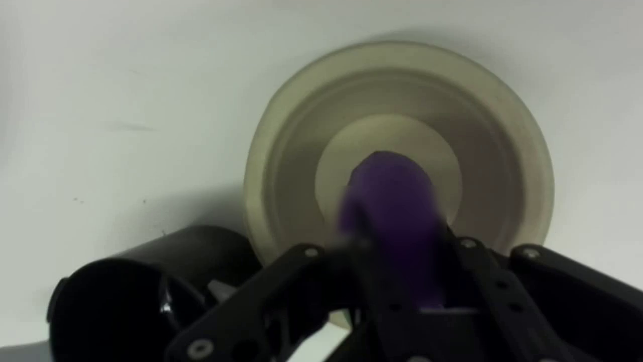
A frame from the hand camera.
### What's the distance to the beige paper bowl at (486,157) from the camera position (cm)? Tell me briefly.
Looks like 19.8 centimeters.

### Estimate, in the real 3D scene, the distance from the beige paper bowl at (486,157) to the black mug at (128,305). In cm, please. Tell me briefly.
Straight line: 22.7 centimeters.

